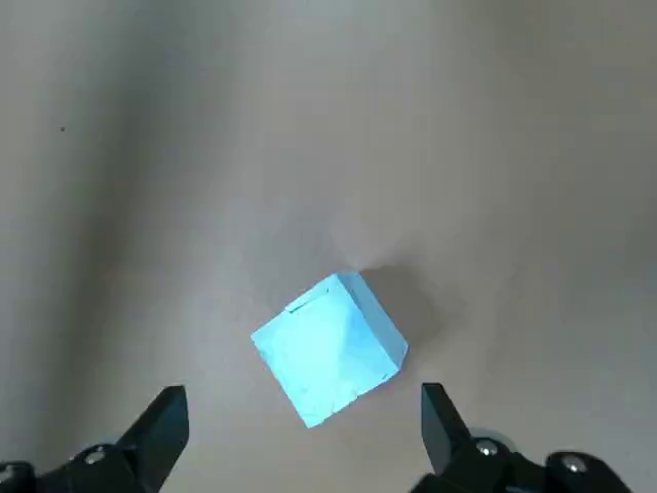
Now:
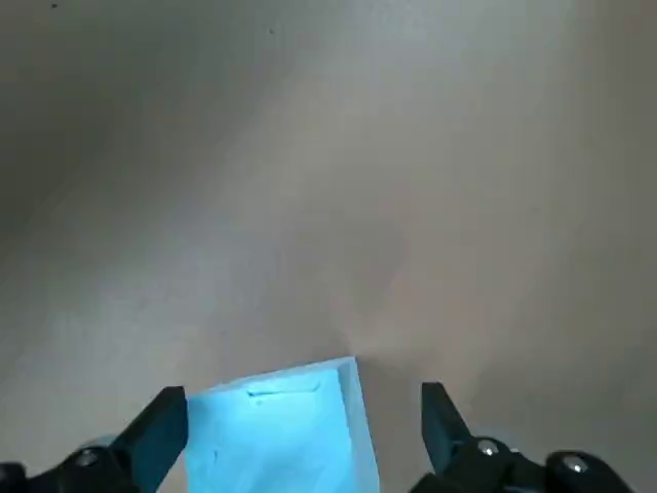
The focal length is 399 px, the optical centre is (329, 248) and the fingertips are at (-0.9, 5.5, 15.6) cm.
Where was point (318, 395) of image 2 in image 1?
[330, 296]
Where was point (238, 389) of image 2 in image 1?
[282, 312]
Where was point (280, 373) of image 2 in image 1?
[302, 296]
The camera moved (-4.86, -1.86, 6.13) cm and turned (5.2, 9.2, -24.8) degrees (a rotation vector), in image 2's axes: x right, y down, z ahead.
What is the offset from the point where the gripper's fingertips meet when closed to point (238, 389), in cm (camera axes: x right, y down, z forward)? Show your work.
In image 1: (282, 312)
Lens distortion: small
With the camera's turn undone = (282, 312) rotated by (-5.2, -9.2, 24.8) degrees = (184, 310)
Shift in y = 310 - 389 = -79 px
Pixels from centre = 310 - 248 = 62 px
Depth = (focal length * move down - pixels from centre * move ahead) / shift = (399 * (-1.86) - 62 * 6.13) / (-79) = (-742.14 - 380.06) / (-79) = -1122.2 / (-79) = 14.2 cm
Right of the camera = (x - centre x) * depth / focal length = (238 - 329) * 14.2 / 399 = -3.2 cm
Down from the camera = (y - centre y) * depth / focal length = (389 - 248) * 14.2 / 399 = 5.0 cm
From the fingertips = (right, down, depth) - fingertips = (-3.2, 5.0, 14.2) - (-0.9, 5.5, 15.6) = (-2.3, -0.5, -1.4) cm
Would the fingertips close on that exact spot? maybe
